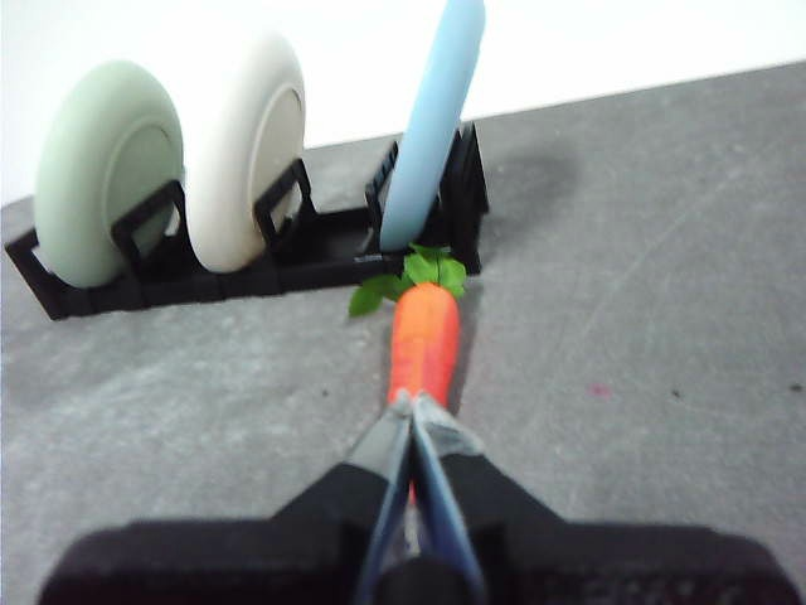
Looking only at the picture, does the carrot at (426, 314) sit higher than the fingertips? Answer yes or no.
Yes.

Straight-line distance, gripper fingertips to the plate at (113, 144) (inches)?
About 15.7 in straight-line.

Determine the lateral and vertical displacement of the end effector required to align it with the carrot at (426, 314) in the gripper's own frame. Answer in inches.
Shift 0.3 in to the right and 2.1 in down.

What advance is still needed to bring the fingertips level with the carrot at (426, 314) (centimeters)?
Estimated 18.8 cm.

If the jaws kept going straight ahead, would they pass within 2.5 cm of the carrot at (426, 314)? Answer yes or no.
no

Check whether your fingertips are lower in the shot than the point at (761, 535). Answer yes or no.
No.

